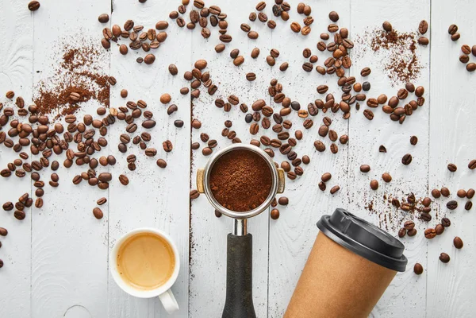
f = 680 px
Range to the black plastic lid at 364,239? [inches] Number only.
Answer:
23.3
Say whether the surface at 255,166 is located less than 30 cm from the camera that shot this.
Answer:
No.
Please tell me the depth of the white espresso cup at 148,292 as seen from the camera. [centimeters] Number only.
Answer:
65.3
